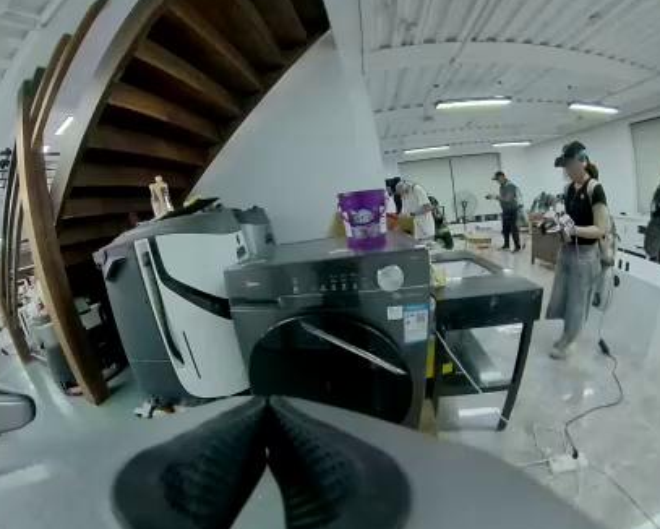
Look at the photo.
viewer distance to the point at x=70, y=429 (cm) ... 80
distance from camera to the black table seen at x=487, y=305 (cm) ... 102
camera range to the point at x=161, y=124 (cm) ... 126
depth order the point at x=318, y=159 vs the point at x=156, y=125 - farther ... point at x=318, y=159
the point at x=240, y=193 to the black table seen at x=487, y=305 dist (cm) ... 193
